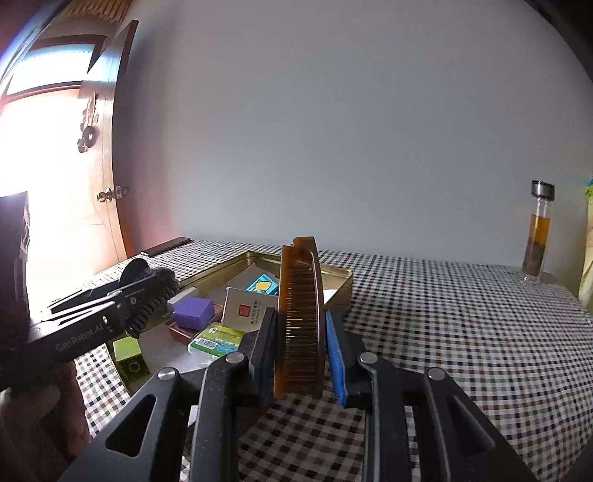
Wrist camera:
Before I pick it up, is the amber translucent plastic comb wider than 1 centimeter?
Yes
